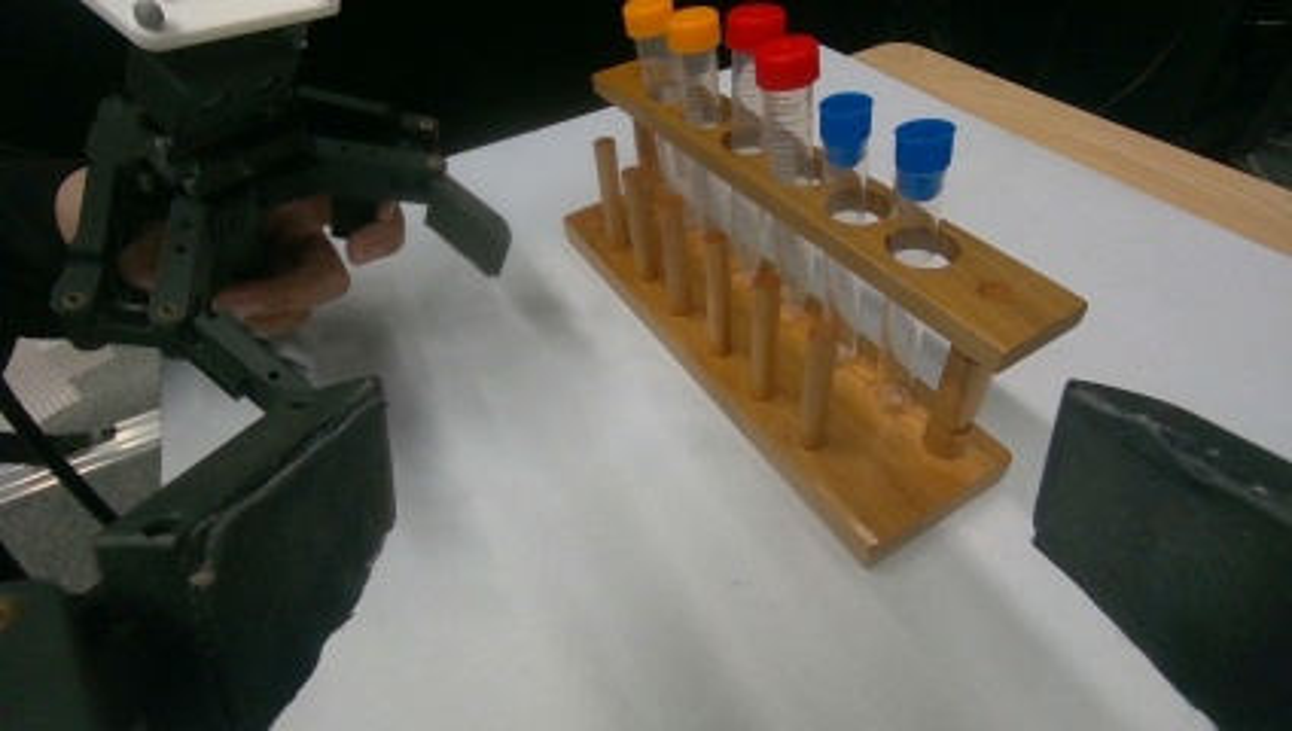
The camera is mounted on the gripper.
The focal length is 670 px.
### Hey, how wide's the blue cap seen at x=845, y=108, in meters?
0.015 meters.

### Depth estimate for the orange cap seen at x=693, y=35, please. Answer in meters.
0.256 meters.

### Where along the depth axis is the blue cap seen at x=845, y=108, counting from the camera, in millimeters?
203 millimeters.

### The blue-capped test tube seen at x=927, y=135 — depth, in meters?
0.186 meters.

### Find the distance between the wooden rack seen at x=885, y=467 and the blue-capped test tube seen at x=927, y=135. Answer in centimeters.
11.3 centimeters.

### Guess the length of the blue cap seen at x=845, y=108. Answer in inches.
0.9 inches.

